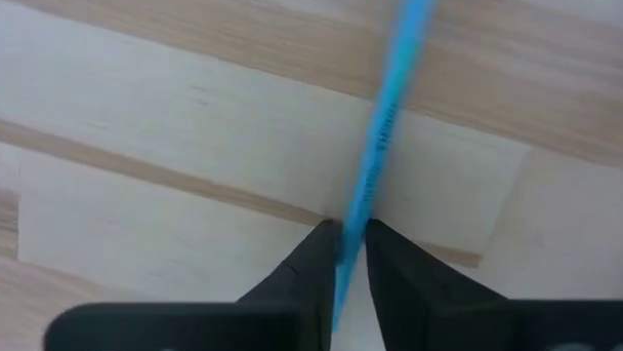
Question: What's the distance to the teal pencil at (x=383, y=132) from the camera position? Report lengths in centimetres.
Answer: 9.1

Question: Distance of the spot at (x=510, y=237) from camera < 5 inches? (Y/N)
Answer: Y.

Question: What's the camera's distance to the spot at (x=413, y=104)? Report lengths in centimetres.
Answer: 9.0

